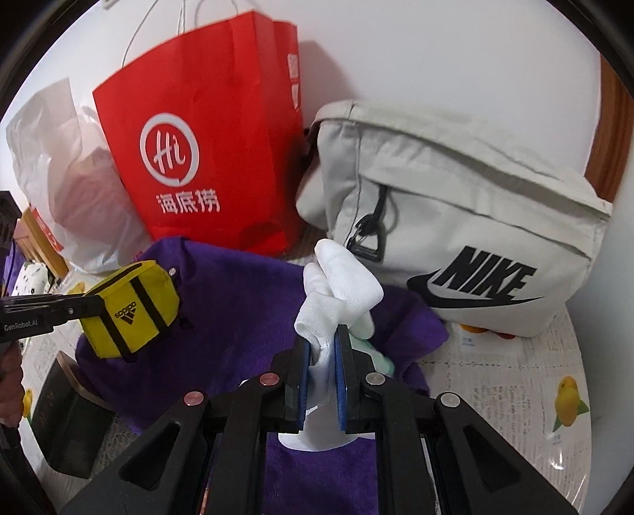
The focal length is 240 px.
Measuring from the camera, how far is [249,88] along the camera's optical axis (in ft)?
0.50

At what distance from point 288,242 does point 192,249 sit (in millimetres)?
120

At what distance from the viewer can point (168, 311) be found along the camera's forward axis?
0.20 metres

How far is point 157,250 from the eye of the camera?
0.27 meters

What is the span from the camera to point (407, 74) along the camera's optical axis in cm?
20.8

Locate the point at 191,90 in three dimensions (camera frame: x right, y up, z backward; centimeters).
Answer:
(-11.4, 15.7, -14.7)

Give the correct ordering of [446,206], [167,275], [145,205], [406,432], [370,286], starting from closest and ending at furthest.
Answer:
[406,432] < [370,286] < [446,206] < [167,275] < [145,205]

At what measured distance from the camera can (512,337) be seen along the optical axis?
209mm

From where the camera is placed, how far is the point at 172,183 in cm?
22.3

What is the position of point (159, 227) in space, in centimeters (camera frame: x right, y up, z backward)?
(-22.7, 5.8, -28.3)

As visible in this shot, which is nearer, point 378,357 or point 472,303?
point 378,357

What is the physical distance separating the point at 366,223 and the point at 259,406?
0.17m

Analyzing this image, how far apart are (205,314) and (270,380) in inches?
7.81

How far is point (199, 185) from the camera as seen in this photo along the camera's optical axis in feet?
0.73

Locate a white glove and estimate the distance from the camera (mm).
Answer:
(341, 293), 131 mm

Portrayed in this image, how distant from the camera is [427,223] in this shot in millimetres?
170

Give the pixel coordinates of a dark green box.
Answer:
[67, 416]

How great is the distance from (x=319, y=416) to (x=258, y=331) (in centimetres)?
13.4

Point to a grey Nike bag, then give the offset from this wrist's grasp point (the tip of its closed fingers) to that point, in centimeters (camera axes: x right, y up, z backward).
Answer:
[456,222], offset (9.9, 7.2, -3.2)

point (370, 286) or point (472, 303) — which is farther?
point (472, 303)
